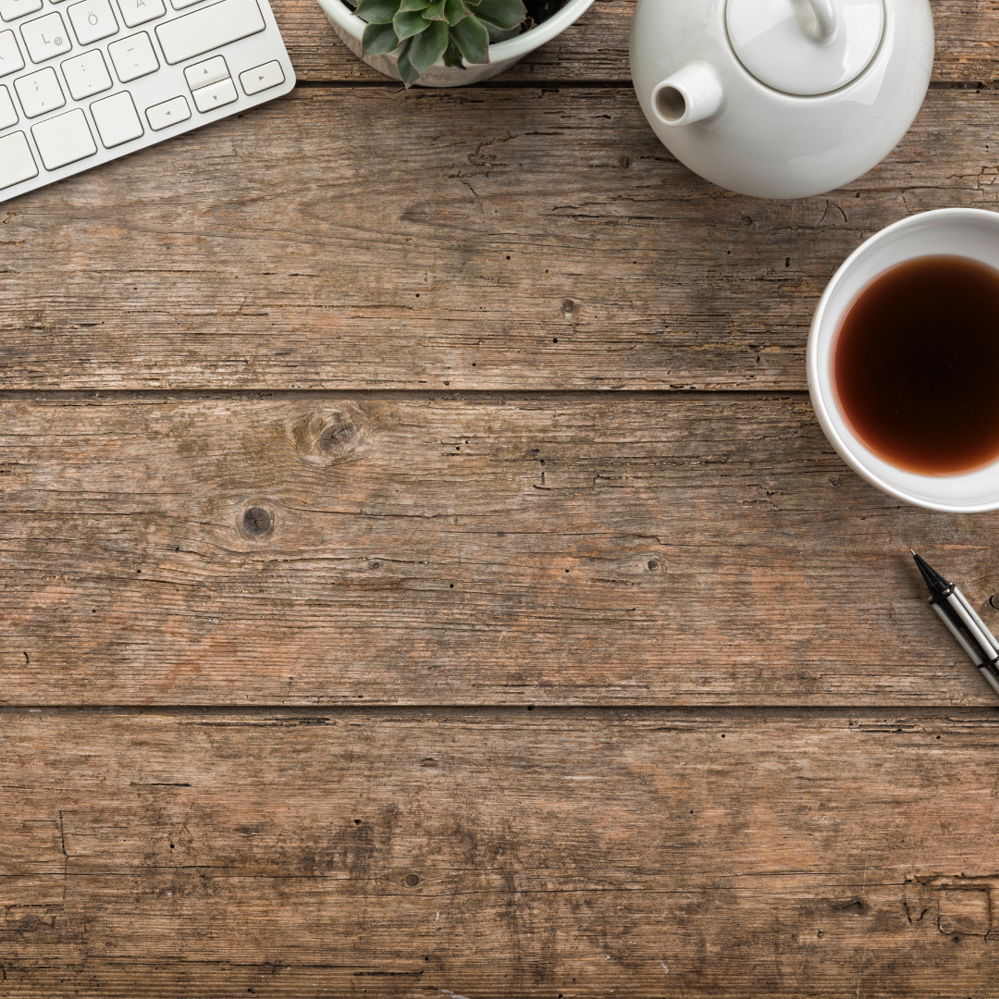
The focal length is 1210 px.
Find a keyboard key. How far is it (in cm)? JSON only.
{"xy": [64, 139], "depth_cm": 46.0}
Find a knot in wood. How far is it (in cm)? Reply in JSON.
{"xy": [327, 435], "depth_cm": 47.5}
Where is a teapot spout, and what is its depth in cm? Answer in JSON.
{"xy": [687, 95], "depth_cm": 38.0}
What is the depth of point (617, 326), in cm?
47.2
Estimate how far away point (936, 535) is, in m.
0.479
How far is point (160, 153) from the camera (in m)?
0.470
